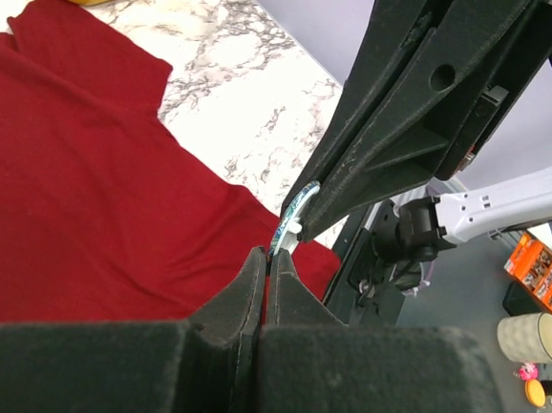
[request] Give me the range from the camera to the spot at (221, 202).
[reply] Approximately 20.7 inches.
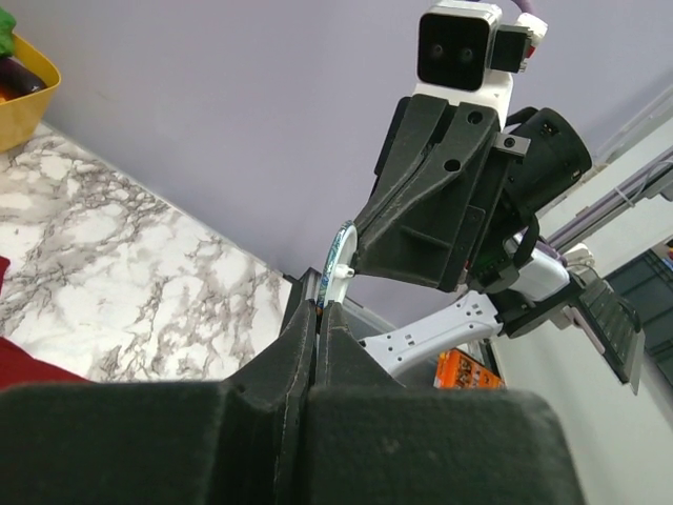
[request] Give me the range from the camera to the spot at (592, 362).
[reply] Approximately 82.1 inches.
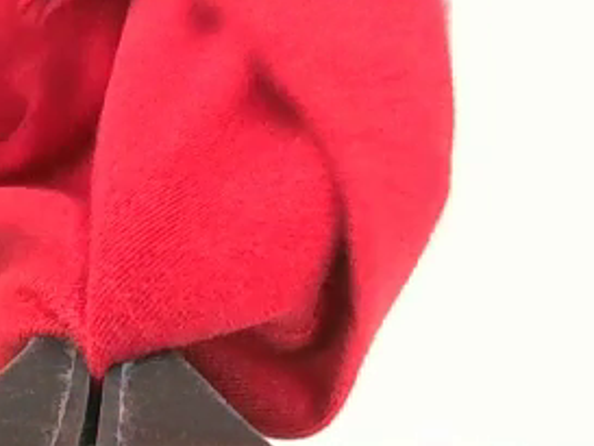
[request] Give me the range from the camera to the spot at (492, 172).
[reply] Approximately 15.6 inches.
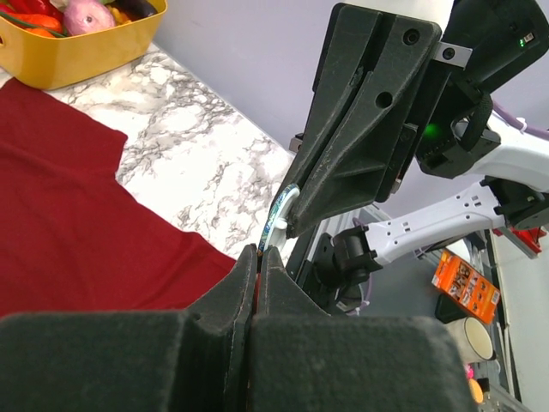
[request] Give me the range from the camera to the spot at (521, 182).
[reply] Approximately 15.6 inches.
